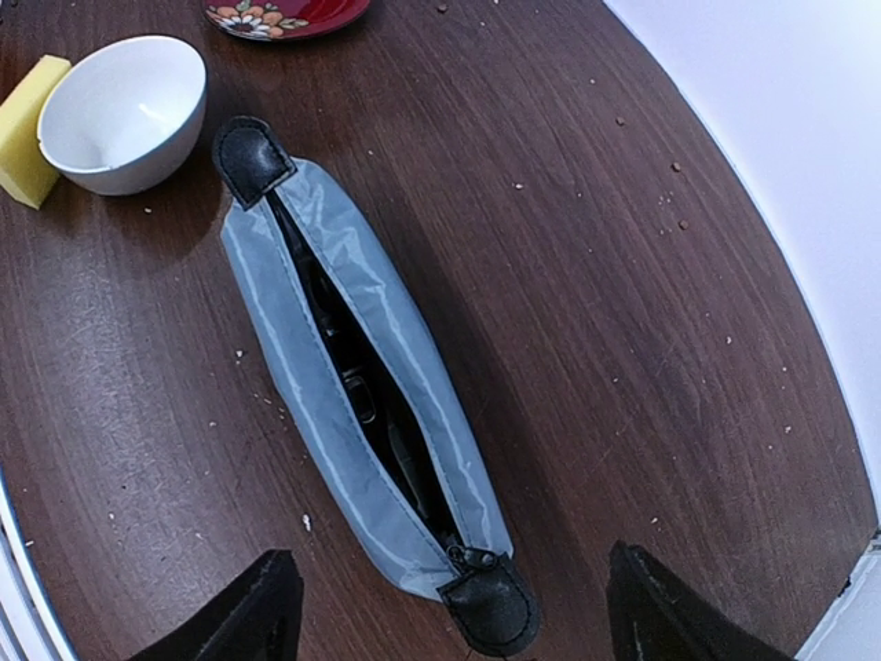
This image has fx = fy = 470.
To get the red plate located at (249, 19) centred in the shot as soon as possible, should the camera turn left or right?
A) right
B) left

B) left

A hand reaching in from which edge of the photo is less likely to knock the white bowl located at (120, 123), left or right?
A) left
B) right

B) right

